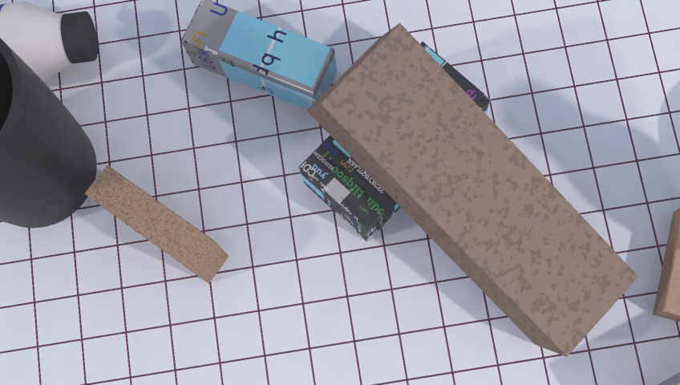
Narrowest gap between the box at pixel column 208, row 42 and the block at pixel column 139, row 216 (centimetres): 9 cm
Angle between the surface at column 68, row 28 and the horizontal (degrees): 1 degree
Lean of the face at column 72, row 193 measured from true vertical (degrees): 4 degrees
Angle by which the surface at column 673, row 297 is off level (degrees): 0 degrees
